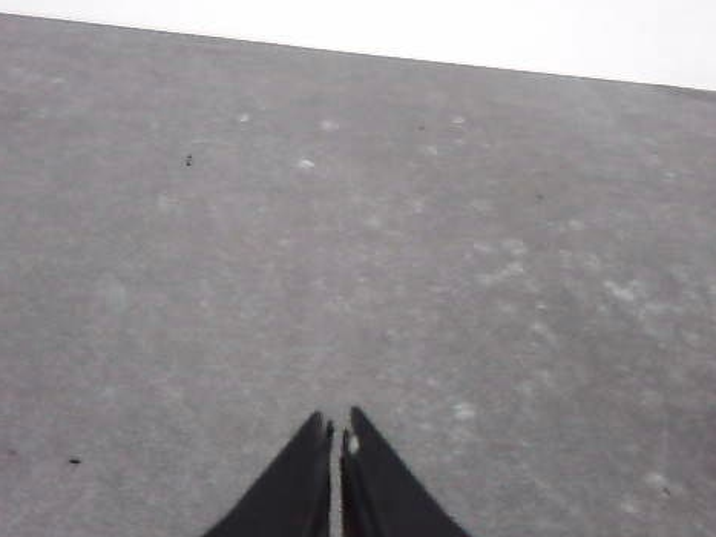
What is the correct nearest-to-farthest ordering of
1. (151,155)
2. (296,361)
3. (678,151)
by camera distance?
(296,361)
(151,155)
(678,151)

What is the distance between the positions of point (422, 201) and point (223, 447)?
24.2cm

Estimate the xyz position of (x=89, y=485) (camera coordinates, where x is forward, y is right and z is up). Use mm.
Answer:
(241, -93, -76)

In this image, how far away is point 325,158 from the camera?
494mm

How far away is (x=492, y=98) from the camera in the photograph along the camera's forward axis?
645mm

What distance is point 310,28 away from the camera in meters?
0.696

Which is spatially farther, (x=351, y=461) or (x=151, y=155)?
(x=151, y=155)

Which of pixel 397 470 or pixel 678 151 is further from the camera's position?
pixel 678 151

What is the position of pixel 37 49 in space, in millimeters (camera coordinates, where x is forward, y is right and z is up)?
(600, -279, 190)

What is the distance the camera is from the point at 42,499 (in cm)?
23.4

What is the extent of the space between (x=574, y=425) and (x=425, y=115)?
350mm

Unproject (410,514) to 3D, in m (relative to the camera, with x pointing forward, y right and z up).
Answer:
(0.090, 0.007, -0.032)

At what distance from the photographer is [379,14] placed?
0.691 m

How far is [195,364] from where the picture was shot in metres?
0.299

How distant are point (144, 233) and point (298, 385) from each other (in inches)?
5.57

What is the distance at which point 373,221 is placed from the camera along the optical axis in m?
0.426

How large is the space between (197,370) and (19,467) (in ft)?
0.255

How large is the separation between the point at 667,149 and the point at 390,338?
37.8 centimetres

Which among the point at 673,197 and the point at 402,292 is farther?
the point at 673,197

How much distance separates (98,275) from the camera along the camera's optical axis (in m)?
0.342

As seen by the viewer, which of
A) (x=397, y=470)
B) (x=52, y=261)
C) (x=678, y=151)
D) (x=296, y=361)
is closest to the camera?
(x=397, y=470)

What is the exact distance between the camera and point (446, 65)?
2.359ft

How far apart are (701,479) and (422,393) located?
0.114 m
